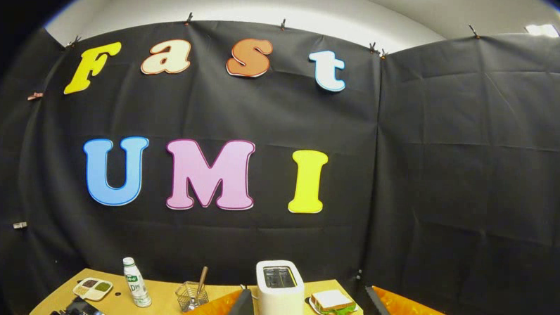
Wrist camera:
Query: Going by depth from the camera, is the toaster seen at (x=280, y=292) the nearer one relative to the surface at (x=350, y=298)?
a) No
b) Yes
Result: b
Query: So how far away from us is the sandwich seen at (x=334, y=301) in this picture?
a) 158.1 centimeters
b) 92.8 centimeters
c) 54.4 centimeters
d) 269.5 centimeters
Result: c
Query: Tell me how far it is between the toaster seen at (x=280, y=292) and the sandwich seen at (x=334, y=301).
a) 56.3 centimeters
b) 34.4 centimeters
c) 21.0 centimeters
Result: c
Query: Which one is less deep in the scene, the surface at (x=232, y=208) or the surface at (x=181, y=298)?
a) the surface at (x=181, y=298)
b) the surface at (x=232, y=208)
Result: a
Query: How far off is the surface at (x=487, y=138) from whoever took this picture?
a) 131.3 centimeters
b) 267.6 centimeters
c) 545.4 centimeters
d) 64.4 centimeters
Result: d
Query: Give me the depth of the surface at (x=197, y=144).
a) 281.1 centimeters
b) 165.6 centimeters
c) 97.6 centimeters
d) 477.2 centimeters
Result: c
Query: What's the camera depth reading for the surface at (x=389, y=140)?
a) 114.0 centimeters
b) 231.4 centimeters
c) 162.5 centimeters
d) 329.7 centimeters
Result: a
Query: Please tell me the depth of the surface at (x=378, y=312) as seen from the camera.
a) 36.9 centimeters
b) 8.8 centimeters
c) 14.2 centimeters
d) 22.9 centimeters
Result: b
